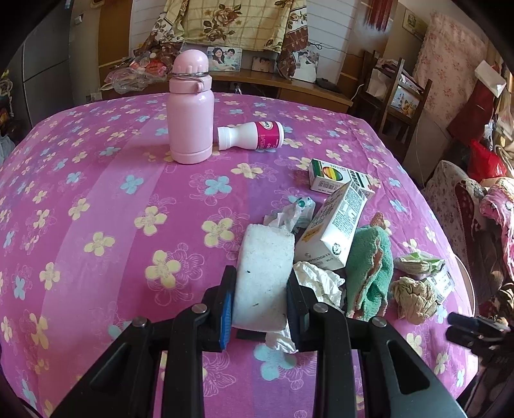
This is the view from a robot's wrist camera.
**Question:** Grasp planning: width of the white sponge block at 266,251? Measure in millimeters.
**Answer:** 26 mm

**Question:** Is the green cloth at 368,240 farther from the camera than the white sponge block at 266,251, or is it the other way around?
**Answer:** the green cloth

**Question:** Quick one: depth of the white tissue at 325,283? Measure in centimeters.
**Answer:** 14.6 cm

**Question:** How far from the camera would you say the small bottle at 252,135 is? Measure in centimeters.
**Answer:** 29.5 cm

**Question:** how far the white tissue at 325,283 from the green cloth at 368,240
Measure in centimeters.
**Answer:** 7.1 cm

